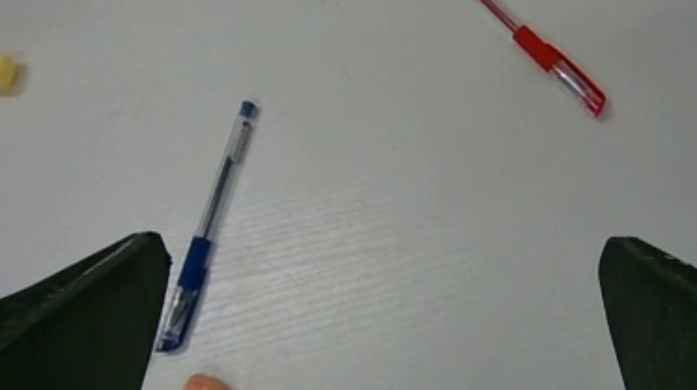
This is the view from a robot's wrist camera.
**In the camera view, which horizontal direction from the red pen seen at column 516, row 27 is the gripper in?**
left

**Moving the gripper 49 cm ahead, are its fingertips carried past the red pen seen at column 516, row 27?**
yes

